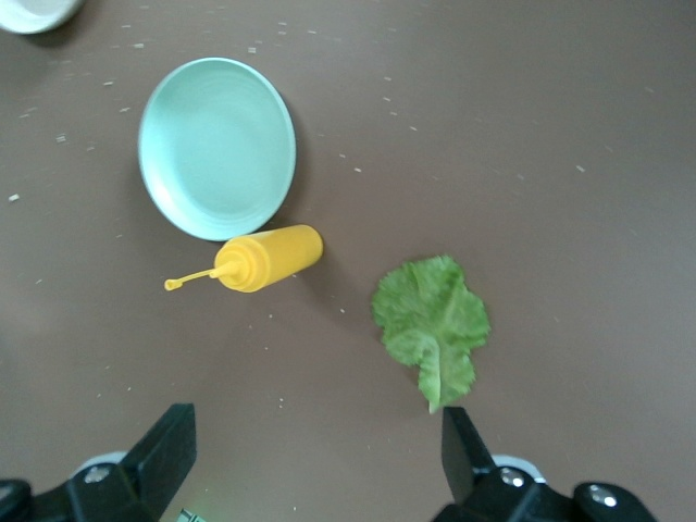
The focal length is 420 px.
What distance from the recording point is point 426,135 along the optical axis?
424mm

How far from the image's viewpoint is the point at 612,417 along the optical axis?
16.33 inches

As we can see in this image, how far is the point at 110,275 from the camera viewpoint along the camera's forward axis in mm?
571

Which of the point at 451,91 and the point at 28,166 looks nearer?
the point at 451,91

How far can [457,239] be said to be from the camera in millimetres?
432

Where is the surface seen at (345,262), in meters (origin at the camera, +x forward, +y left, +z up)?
(0.471, 0.006, 0.001)

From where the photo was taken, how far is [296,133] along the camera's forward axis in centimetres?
46.2

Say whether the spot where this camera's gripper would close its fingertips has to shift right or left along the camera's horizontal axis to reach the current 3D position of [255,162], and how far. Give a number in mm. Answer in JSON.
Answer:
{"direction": "left", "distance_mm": 98}

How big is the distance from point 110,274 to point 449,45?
1.668 ft

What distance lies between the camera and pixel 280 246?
377 mm

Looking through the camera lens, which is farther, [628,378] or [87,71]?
[87,71]

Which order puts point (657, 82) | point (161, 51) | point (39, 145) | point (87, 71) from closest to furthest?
1. point (657, 82)
2. point (161, 51)
3. point (87, 71)
4. point (39, 145)

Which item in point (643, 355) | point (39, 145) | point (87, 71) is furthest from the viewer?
point (39, 145)

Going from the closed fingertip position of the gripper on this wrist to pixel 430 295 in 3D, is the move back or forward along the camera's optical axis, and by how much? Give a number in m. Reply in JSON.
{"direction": "forward", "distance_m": 0.275}

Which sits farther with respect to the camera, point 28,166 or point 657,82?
point 28,166

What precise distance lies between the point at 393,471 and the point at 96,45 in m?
0.634

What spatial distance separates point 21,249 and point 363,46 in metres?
0.566

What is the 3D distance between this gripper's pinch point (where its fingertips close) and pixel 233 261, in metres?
0.200

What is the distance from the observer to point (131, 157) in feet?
1.741

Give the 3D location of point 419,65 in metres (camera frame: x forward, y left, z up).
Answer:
(0.415, -0.068, 0.196)

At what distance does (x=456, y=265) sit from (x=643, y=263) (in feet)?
0.556

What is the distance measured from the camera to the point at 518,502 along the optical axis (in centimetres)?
9.5

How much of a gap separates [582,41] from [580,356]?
0.294m

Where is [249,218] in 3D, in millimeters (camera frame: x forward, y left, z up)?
(479, 115, 51)

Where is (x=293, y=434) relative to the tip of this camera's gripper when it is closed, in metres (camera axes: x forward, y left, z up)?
(0.363, 0.062, -0.155)

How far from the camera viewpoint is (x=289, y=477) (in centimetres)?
53.8

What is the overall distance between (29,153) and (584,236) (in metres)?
0.701
